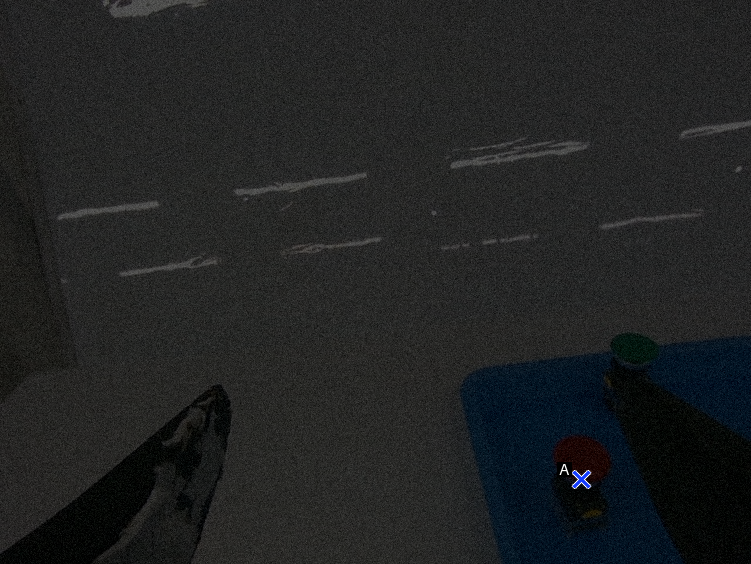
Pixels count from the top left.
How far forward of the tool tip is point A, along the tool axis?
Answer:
~0.13 meters
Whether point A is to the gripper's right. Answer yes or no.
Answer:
Yes
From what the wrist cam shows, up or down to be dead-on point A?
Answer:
Down
